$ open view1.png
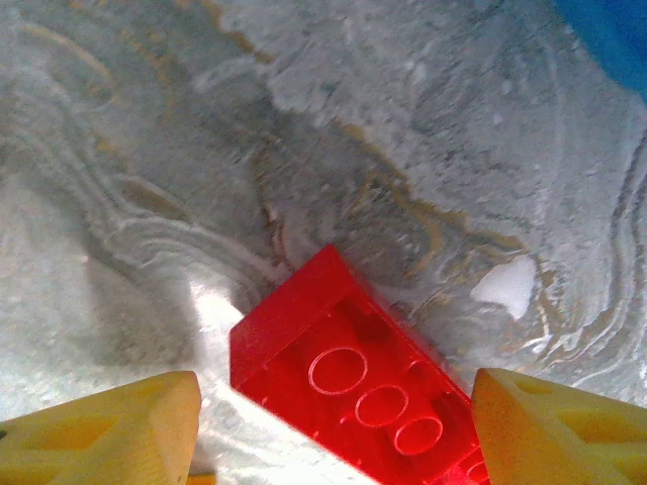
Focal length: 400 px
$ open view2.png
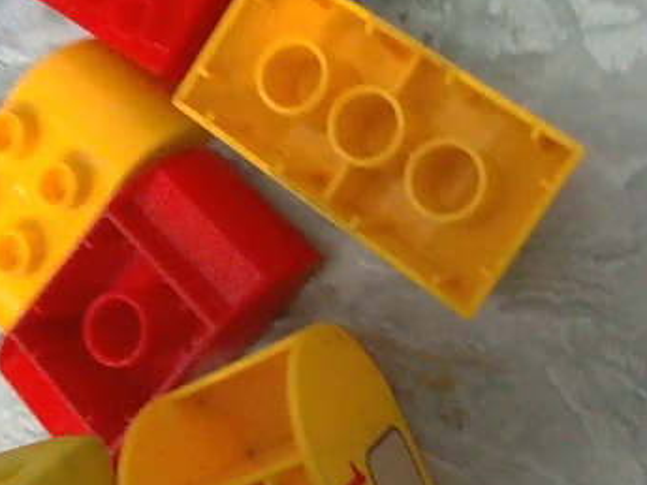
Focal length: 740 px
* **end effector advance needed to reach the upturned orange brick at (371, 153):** 46 mm.
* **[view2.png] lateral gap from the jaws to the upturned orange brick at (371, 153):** Left by 8 mm.
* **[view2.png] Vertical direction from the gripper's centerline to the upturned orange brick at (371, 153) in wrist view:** Up.
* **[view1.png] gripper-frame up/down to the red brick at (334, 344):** Up by 19 mm.
